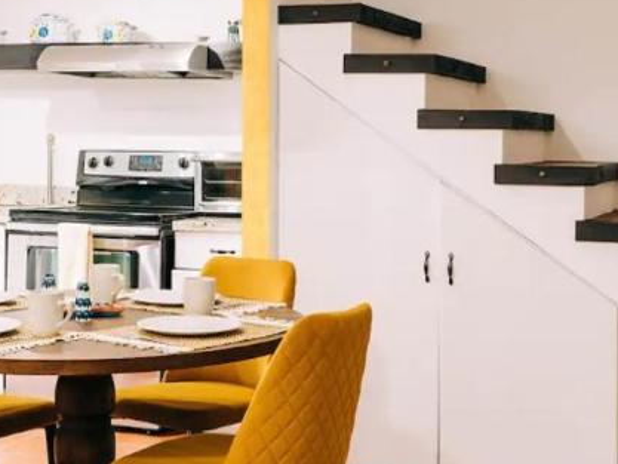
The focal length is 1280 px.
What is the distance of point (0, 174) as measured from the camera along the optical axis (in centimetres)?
670

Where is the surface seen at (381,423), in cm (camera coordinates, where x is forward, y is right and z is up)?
(518, 29, -77)

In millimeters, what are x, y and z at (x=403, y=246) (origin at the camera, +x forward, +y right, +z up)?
(5137, 373, -59)

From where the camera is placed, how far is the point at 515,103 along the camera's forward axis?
5.89 metres

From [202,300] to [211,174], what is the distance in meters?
2.30

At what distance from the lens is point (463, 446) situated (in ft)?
16.6

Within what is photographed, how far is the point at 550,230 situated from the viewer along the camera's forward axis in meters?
4.95

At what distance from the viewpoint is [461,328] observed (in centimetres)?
506

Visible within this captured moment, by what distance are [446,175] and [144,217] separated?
142 cm

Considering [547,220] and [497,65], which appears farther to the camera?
[497,65]

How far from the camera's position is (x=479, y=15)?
5913 millimetres

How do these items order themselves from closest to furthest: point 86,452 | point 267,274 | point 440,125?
point 86,452, point 267,274, point 440,125

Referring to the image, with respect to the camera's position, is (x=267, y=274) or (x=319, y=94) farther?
(x=319, y=94)

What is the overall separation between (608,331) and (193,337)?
214 cm

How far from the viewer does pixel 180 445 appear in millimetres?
3432

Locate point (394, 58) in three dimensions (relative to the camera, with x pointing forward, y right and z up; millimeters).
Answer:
(5126, 338, 688)

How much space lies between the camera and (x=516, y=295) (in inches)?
196

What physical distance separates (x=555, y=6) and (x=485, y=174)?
116 centimetres

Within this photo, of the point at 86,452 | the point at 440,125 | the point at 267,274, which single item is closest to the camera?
the point at 86,452

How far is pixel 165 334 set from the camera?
3.28m

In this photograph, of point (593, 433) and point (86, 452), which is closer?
point (86, 452)

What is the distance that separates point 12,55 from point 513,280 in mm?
2779

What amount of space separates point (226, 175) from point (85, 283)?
2.34 meters
